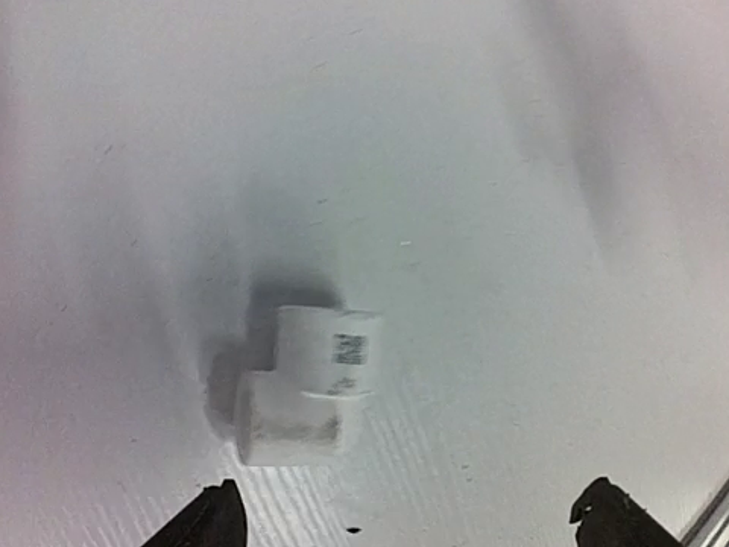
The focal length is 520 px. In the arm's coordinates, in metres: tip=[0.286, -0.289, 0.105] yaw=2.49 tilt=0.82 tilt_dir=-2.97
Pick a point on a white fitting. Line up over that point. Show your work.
White fitting: pixel (298, 411)
Spot straight below the gripper: (287, 439)
Offset right in the picture ~ 0.004 m
Offset up in the picture ~ 0.009 m
Picture right, in the arm's axes = (cos(yaw), sin(yaw)) = (cos(2.49), sin(2.49)) = (-0.795, 0.606)
Picture up, in the arm's axes = (-sin(yaw), cos(yaw)) = (-0.606, -0.795)
Move = offset right * picture right + offset up * picture up = 0.004 * (-0.795, 0.606) + 0.009 * (-0.606, -0.795) = (-0.009, -0.005) m
New position = tip + move = (0.286, -0.289) + (-0.009, -0.005) = (0.277, -0.294) m
Length of the move = sqrt((-0.009)**2 + (-0.005)**2) = 0.010 m
Lined up before the move (within 0.02 m)? 0.010 < 0.02, so yes
